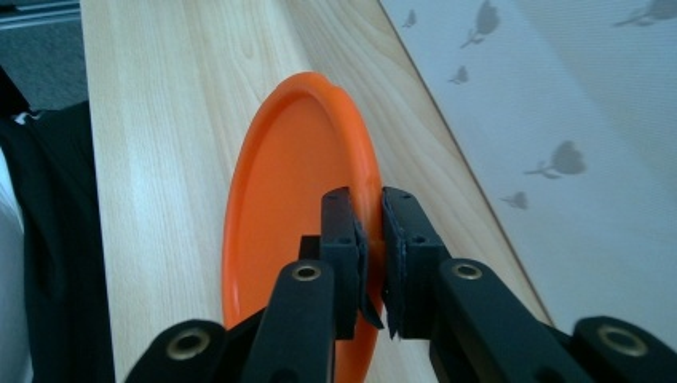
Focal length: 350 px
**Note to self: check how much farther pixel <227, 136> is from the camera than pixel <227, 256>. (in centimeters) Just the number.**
4.3

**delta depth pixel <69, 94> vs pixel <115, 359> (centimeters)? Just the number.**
81.5

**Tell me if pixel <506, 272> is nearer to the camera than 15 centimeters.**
no

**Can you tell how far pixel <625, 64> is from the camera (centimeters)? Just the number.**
14.1

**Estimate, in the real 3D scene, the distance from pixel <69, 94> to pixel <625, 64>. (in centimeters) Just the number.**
127.8

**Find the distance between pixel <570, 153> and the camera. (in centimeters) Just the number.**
17.7

